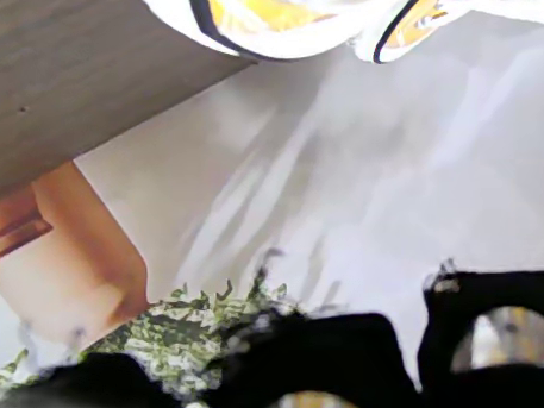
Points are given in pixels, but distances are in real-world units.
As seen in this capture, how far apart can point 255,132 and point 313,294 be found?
0.417 feet

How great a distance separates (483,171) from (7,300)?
0.353 m

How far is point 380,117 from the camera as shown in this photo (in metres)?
0.507

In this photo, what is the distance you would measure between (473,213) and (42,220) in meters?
0.311

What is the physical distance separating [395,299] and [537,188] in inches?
6.16

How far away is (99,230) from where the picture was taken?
46.9cm

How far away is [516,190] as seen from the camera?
1.713 feet

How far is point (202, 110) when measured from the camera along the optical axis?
1.587 ft

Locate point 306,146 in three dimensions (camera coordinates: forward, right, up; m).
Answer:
(0.499, 0.028, 0.042)

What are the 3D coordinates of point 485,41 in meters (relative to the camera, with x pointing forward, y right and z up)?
(0.521, 0.174, 0.135)

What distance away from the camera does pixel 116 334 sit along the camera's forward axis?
0.467m

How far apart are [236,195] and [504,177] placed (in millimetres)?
218

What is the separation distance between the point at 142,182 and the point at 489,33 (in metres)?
0.293

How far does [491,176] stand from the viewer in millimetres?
520

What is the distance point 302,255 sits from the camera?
499 mm

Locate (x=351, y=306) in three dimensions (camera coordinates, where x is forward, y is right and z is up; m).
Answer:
(0.504, 0.063, -0.080)

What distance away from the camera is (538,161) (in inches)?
20.62

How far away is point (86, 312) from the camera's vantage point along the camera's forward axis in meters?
0.466
